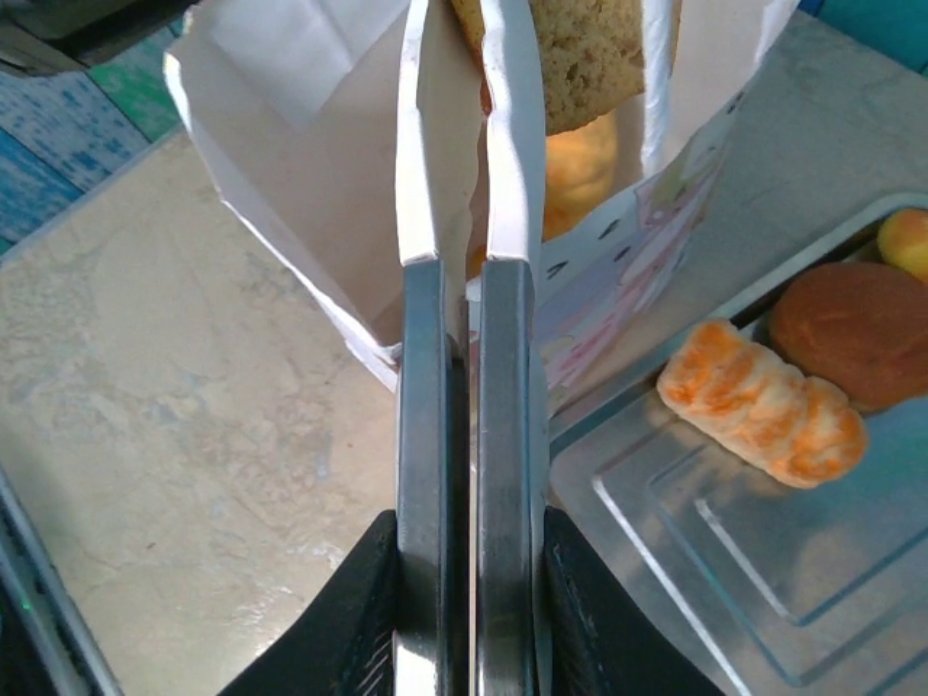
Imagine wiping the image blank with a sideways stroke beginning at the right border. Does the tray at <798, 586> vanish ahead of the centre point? yes
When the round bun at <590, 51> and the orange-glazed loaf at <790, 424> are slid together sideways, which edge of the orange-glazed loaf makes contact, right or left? left
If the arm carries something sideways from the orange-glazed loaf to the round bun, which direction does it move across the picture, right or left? left
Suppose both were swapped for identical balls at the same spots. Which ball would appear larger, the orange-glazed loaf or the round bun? the round bun
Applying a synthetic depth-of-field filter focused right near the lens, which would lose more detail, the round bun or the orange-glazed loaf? the orange-glazed loaf
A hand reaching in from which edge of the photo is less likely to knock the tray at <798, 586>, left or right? left
